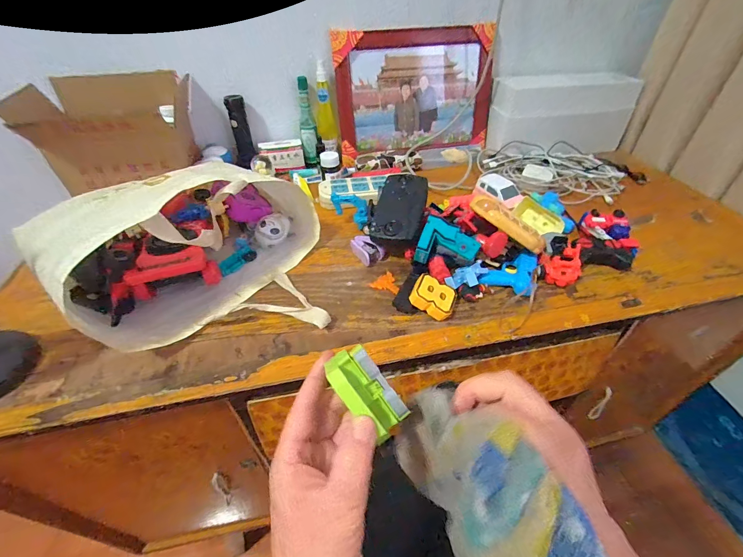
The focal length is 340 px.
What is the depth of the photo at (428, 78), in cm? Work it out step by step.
Edges: (334, 89), (491, 89)
Physical size ≈ 36.5 cm
Size in pixels = 491 - 334 = 157 px
Depth = focal length * physical size / size in pixels = 340 * 36.5 / 157 = 79.0 cm
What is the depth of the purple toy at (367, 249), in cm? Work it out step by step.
Edges: (355, 236), (377, 262)
Physical size ≈ 6.0 cm
Size in pixels = sqrt((377 - 355)^2 + (262 - 236)^2) = 34 px
Depth = focal length * physical size / size in pixels = 340 * 6.0 / 34 = 60.0 cm
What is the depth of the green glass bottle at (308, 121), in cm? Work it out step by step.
Edges: (303, 75), (312, 167)
Physical size ≈ 21.5 cm
Size in pixels = sqrt((312 - 303)^2 + (167 - 75)^2) = 92 px
Depth = focal length * physical size / size in pixels = 340 * 21.5 / 92 = 79.5 cm
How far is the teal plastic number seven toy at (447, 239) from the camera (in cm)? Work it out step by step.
Edges: (416, 244), (480, 244)
Physical size ≈ 10.0 cm
Size in pixels = 480 - 416 = 64 px
Depth = focal length * physical size / size in pixels = 340 * 10.0 / 64 = 53.1 cm
